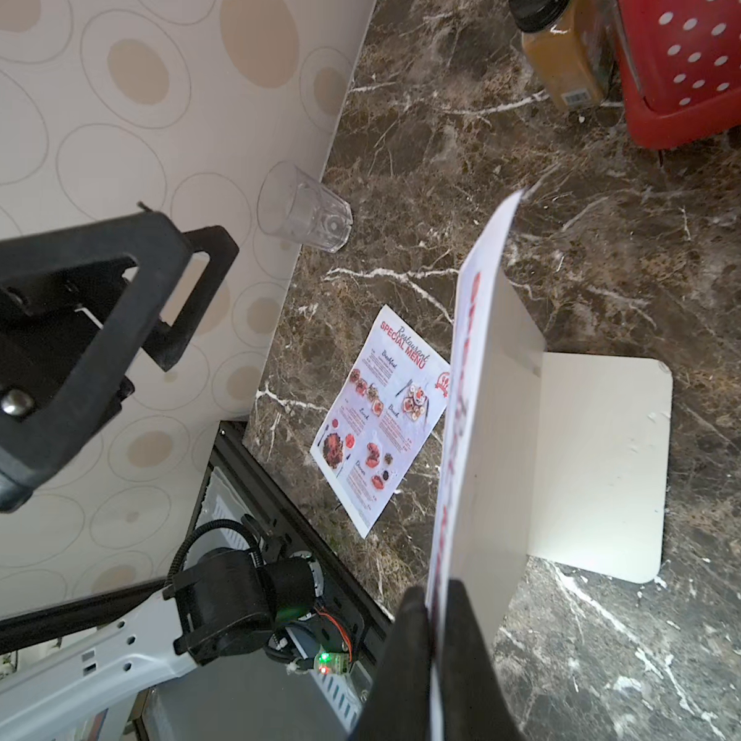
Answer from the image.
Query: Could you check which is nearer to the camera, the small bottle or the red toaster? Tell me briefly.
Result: The red toaster.
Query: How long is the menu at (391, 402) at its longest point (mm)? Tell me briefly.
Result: 207 mm.
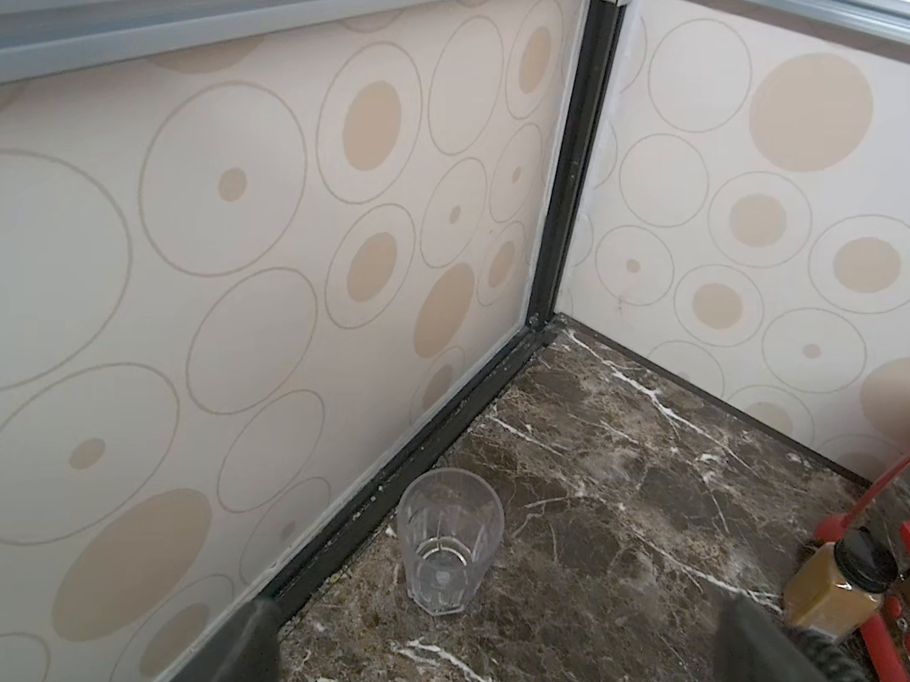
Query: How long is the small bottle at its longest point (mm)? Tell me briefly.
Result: 97 mm.
